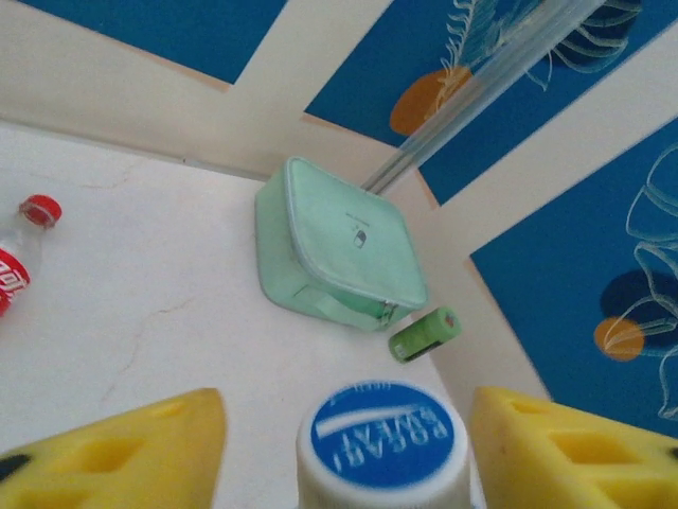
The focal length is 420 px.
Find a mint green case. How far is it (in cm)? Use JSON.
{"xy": [335, 251], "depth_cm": 56.3}
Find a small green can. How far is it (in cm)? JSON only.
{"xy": [434, 329], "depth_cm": 60.8}
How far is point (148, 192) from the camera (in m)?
0.526
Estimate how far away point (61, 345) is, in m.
0.366
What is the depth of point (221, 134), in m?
0.617
